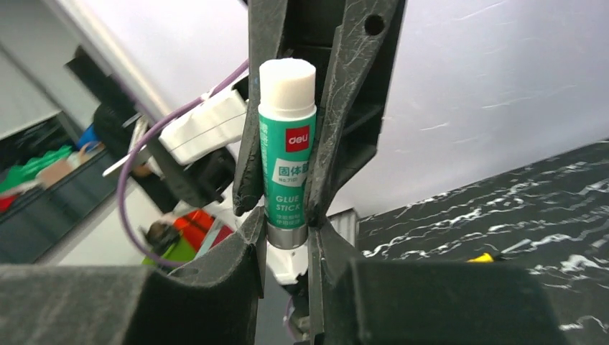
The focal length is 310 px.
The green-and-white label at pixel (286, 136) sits 5.8 centimeters from the gripper's fingertips.
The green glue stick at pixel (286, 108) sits 6.5 centimeters from the gripper's fingertips.
